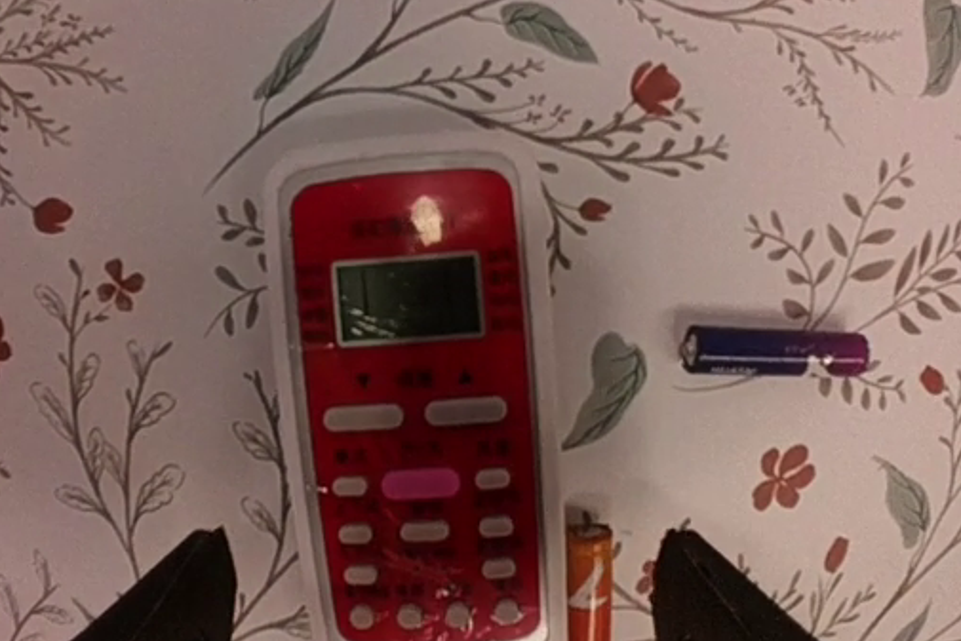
Before grasping the dark battery near column 710, row 350, what lateral and vertical alignment move is needed? Use mm. right 54 and up 14
How far in front of the tool tip does the orange battery near column 588, row 541 sit along the gripper's axis, ignoring sideways offset? Use mm. 23
Which way is the orange battery near column 588, row 541, left or right of the gripper jaws? right
